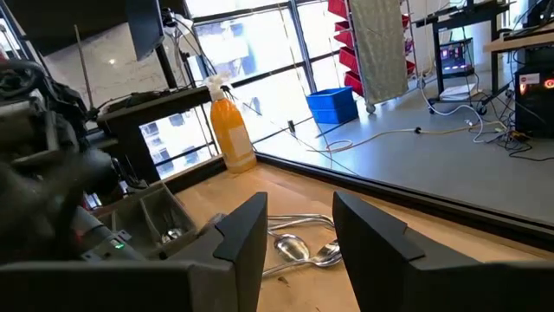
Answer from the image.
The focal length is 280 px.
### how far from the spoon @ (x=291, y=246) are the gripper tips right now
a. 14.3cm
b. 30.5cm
b

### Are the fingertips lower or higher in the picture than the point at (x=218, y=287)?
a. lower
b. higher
b

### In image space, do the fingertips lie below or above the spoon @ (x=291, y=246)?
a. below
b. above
b

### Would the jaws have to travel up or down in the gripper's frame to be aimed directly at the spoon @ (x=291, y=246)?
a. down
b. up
a

